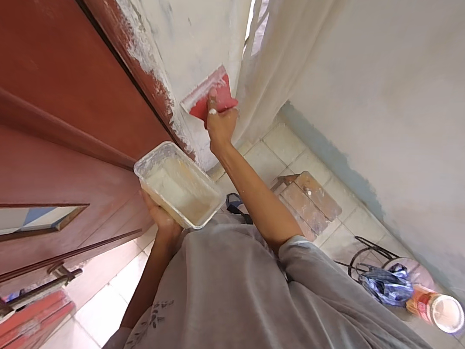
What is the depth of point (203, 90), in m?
0.493
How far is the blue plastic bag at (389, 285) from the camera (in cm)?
114.3
